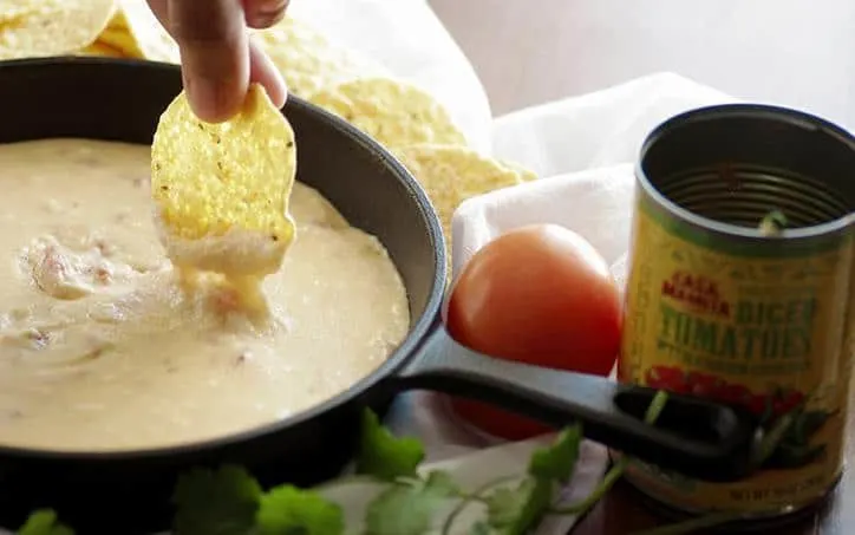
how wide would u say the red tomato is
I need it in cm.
6.0
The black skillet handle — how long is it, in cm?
11.2
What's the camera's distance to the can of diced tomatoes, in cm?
67.4
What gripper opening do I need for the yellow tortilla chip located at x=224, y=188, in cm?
5.1
